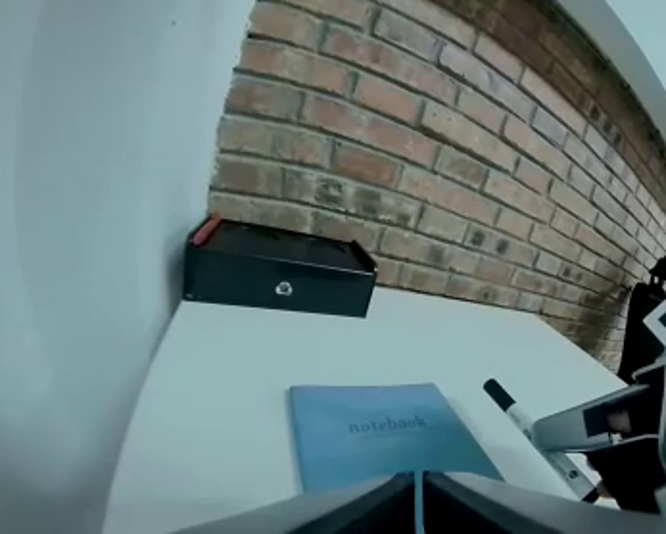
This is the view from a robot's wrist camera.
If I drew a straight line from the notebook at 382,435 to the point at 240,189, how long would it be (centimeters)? About 41.3 cm, straight-line.
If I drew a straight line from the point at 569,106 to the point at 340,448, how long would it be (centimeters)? About 80.1 cm, straight-line.
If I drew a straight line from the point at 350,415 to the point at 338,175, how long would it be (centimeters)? About 38.7 cm, straight-line.
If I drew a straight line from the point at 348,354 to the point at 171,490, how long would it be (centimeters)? About 22.0 cm, straight-line.
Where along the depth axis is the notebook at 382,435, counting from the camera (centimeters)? Depth: 20.1 cm.
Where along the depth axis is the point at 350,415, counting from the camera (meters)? Its depth is about 0.217 m.
